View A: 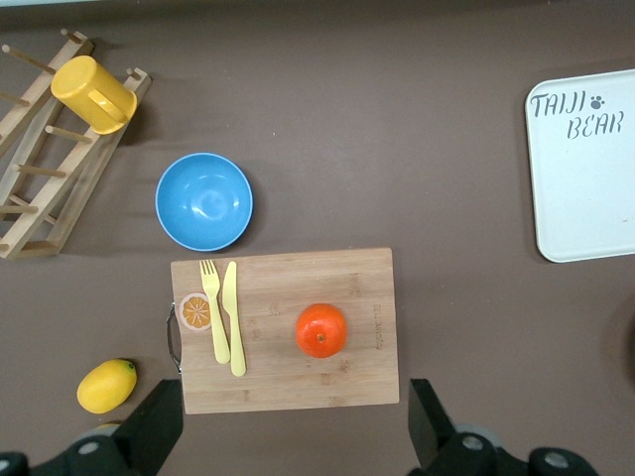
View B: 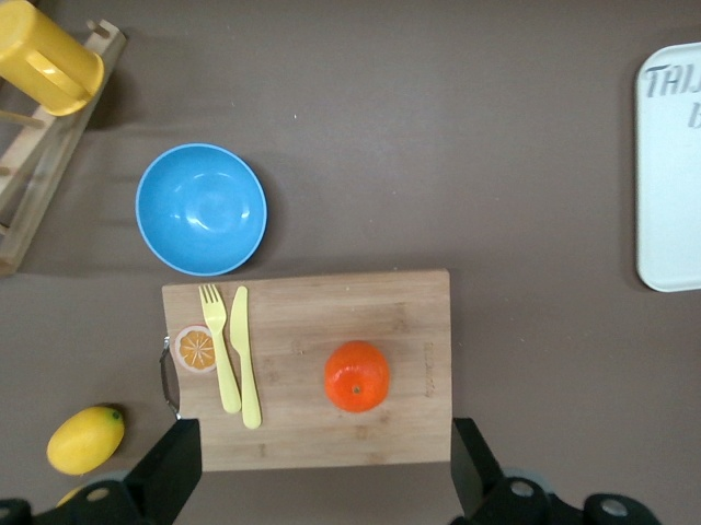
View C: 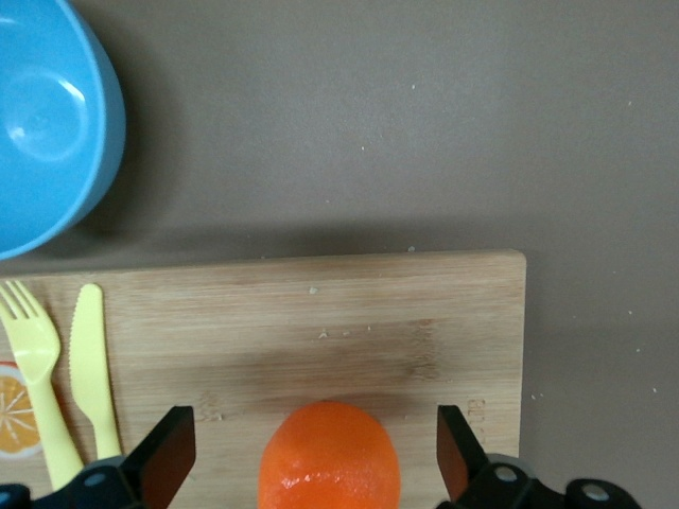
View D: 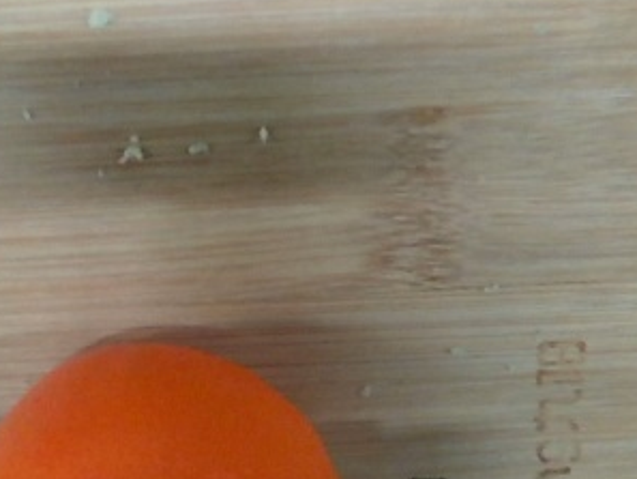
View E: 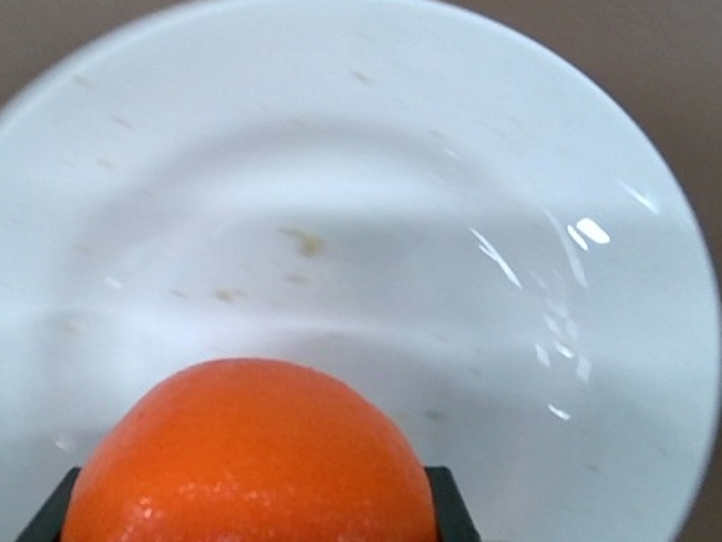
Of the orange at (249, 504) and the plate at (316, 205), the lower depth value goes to the orange.
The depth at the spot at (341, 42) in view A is 0.562 meters.
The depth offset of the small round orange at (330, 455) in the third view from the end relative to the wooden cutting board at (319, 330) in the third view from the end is -0.037 meters.
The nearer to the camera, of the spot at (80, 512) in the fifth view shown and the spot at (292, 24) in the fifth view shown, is the spot at (80, 512) in the fifth view shown.
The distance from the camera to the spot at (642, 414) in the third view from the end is 0.252 meters.
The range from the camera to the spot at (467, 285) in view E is 0.211 meters.
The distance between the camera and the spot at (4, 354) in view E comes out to 0.186 meters.
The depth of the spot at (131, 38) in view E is 0.156 meters.
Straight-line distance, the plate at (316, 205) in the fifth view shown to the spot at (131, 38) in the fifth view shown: 0.068 meters.
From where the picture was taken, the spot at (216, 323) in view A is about 0.569 meters away.
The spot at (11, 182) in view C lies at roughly 0.210 meters from the camera.
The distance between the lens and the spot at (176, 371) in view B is 0.501 meters.
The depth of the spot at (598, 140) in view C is 0.222 meters.
